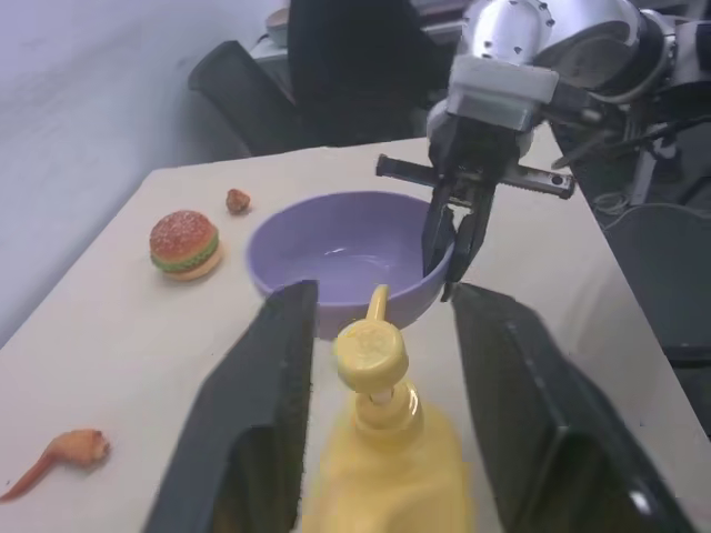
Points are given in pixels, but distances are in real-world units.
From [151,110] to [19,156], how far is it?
30.5 centimetres

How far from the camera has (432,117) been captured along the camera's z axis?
25.9 cm

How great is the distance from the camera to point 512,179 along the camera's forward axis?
0.257 m

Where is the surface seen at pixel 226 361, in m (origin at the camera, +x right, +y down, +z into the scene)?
(-0.021, 0.015, 0.070)

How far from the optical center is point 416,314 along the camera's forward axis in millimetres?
237

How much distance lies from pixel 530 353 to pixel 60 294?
2.196 ft

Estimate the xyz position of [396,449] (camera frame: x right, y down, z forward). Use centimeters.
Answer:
(1.8, 7.8, 18.9)

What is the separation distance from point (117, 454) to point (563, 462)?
1.326 ft

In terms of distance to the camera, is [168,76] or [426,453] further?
[168,76]

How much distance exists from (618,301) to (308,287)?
0.404 m

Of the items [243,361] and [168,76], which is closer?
[243,361]

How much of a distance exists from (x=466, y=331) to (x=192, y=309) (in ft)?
1.515

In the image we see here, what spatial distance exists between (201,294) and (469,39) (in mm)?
405

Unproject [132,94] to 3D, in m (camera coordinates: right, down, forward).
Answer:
(-0.421, -0.331, 0.827)

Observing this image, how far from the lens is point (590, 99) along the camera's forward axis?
21.5 cm

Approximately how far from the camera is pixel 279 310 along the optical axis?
3.25 inches

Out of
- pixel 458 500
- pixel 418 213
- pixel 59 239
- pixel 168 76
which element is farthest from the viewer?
pixel 168 76

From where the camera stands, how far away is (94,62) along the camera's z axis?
2.474ft

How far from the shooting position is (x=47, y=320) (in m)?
0.546

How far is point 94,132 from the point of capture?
74.2 centimetres

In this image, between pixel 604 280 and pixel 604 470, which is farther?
pixel 604 280

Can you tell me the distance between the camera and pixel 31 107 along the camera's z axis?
638 millimetres

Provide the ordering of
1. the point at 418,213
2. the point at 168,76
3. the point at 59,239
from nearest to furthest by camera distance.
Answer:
the point at 418,213, the point at 59,239, the point at 168,76
